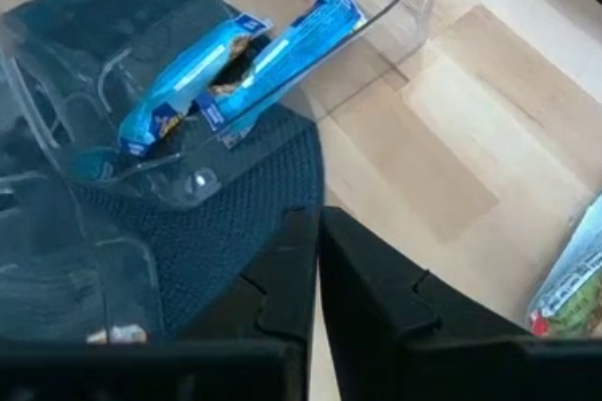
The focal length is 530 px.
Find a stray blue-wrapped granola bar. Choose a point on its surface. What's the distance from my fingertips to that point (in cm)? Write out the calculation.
Where the fingertips would meet: pixel (325, 235), depth ≈ 10.9 cm
Stray blue-wrapped granola bar: pixel (184, 81), depth ≈ 35.9 cm
Forward = object depth - fingertip depth = 35.9 - 10.9 = 25.0 cm
Right of the fingertips ≈ -7.2 cm
Down from the fingertips ≈ -6.3 cm
Straight-line distance = sqrt(forward^2 + right^2 + down^2) = sqrt(25.0^2 + (-7.2)^2 + (-6.3)^2) = 26.8 cm
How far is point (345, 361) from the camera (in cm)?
8.5
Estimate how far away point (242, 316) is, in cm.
6.3
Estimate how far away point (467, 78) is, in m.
0.345
